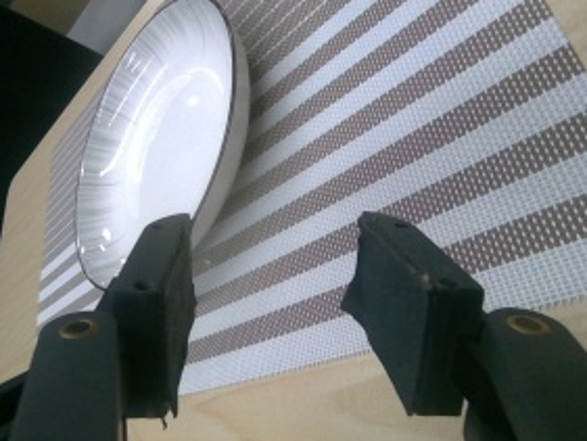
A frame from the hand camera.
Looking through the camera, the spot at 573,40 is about 14.7 centimetres away.
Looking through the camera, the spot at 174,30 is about 28.4 centimetres away.
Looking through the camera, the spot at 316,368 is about 18.4 centimetres away.
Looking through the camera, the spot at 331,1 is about 22.2 centimetres away.
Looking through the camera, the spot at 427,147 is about 17.1 centimetres away.
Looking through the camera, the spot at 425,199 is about 16.7 centimetres away.
